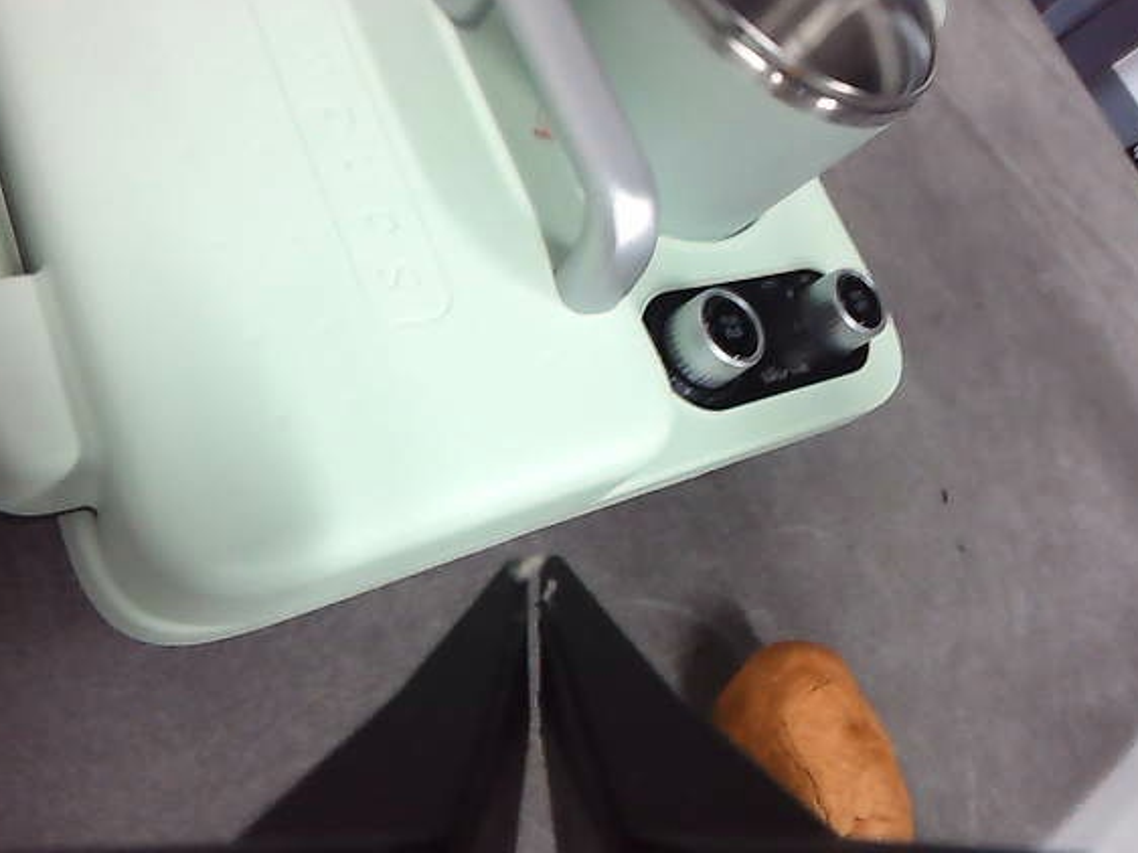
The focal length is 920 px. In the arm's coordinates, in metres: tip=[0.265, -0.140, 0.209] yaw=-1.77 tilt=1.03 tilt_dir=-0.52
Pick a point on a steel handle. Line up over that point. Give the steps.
Steel handle: pixel (570, 122)
Spot straight below the gripper: (234, 804)
Error right in the image ≈ 0.037 m
Error up in the image ≈ 0.161 m
Image right, in the arm's axes = (cos(yaw), sin(yaw)) = (cos(-1.77), sin(-1.77)) = (-0.198, -0.980)
Image up, in the arm's axes = (-sin(yaw), cos(yaw)) = (0.980, -0.198)
Move = error right × image right + error up × image up = 0.037 × (-0.198, -0.980) + 0.161 × (0.980, -0.198) = (0.150, -0.068) m
Target = tip + move = (0.265, -0.140) + (0.150, -0.068) = (0.415, -0.208) m
Distance to move = √(0.150² + (-0.068)²) = 0.165 m
Lined up to begin with (within 0.02 m)? 0.165 ≥ 0.02, so no
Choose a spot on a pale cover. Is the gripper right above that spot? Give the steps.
Pale cover: pixel (235, 246)
Spot straight below the gripper: (234, 804)
Error right in the image ≈ -0.041 m
Error up in the image ≈ 0.111 m
Image right, in the arm's axes = (cos(yaw), sin(yaw)) = (cos(-1.77), sin(-1.77)) = (-0.198, -0.980)
Image up, in the arm's axes = (-sin(yaw), cos(yaw)) = (0.980, -0.198)
Move = error right × image right + error up × image up = -0.041 × (-0.198, -0.980) + 0.111 × (0.980, -0.198) = (0.117, 0.018) m
Target = tip + move = (0.265, -0.140) + (0.117, 0.018) = (0.382, -0.122) m
Distance to move = √(0.117² + 0.018²) = 0.118 m
Lined up (within 0.02 m)? 0.118 ≥ 0.02, so no
